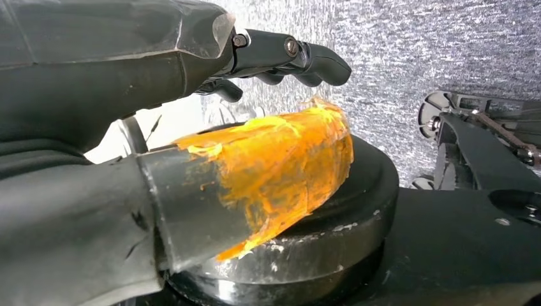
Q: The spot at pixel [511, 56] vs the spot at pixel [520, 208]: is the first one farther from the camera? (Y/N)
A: Y
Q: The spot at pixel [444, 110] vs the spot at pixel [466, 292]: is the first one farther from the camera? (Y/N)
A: Y
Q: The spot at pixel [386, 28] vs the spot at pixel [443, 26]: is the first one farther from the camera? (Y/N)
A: Y
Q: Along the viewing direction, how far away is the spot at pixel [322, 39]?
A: 26.5 inches
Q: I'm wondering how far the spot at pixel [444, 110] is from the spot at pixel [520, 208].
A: 13.6 inches
